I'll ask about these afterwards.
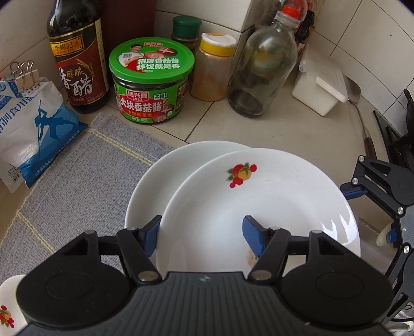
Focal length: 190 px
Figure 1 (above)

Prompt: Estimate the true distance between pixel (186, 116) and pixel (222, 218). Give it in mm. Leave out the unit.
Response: 160

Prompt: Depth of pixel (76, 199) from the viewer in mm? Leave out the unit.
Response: 174

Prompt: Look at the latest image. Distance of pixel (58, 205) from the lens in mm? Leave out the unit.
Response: 166

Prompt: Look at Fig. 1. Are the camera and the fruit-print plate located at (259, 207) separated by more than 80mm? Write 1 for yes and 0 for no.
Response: 1

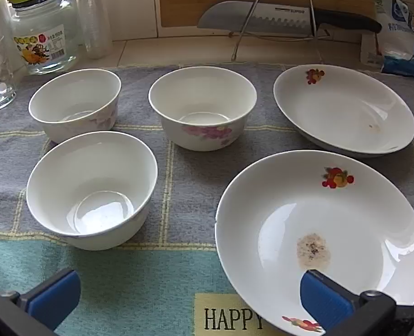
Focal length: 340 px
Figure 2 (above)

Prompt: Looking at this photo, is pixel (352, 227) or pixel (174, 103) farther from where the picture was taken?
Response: pixel (174, 103)

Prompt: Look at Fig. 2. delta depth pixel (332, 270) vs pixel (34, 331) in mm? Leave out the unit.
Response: 190

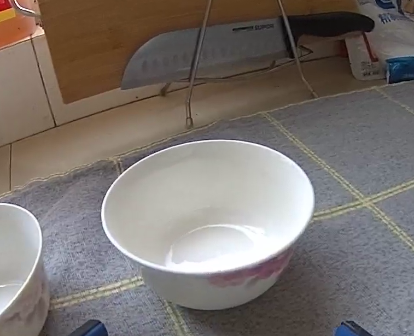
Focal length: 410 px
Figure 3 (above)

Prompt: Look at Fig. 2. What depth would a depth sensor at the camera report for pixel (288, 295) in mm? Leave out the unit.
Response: 245

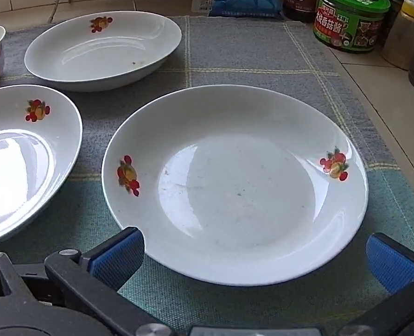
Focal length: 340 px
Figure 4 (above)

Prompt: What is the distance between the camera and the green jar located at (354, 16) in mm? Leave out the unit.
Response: 390

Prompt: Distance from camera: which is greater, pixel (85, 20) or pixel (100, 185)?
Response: pixel (85, 20)

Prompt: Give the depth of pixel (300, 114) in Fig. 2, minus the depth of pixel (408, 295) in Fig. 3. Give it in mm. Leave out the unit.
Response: 201

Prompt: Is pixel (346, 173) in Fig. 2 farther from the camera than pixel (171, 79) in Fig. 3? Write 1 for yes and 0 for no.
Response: 0

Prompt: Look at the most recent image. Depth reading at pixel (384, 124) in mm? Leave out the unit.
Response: 317

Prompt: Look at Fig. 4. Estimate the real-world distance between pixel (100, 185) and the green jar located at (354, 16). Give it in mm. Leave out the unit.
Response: 370

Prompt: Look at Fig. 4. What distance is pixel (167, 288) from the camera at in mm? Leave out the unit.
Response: 195

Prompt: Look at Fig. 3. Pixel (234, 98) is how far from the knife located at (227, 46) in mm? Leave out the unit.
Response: 69

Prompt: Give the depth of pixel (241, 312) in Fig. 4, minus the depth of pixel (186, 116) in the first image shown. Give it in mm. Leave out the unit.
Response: -73

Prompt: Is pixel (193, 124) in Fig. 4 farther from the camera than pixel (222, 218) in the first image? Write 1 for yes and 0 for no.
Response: 1

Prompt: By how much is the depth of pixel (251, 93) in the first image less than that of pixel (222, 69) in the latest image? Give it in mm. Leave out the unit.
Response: 132

